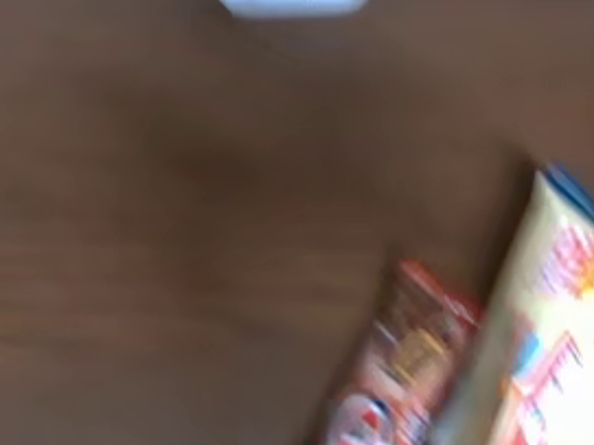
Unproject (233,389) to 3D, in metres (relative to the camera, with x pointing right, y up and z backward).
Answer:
(-0.030, -0.079, -0.347)

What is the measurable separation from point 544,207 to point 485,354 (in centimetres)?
7.8

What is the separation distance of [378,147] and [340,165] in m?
0.024

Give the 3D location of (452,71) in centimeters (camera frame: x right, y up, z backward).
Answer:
(9.4, 9.1, -42.1)

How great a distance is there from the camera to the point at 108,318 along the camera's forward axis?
1.153ft

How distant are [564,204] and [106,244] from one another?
22.7 centimetres

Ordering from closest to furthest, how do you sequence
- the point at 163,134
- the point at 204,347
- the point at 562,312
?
the point at 562,312 < the point at 204,347 < the point at 163,134

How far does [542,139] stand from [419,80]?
3.13 inches

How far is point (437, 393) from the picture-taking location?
1.132ft

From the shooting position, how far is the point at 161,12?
0.412 meters

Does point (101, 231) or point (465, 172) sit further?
point (465, 172)

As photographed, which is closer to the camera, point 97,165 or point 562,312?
point 562,312

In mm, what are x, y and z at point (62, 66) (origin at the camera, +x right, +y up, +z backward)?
(-131, 87, -393)

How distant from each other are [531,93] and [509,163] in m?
0.051

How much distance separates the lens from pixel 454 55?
1.393ft

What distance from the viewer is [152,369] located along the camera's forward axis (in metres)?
0.346

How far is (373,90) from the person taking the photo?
41.0 cm

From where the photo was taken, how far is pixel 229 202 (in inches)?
14.87

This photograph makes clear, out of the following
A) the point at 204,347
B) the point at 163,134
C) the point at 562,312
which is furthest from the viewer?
the point at 163,134

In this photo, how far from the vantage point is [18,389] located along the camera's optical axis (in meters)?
0.337

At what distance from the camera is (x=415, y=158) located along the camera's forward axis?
39.8 centimetres

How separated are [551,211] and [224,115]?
18.0 centimetres

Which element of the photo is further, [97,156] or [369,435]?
[97,156]
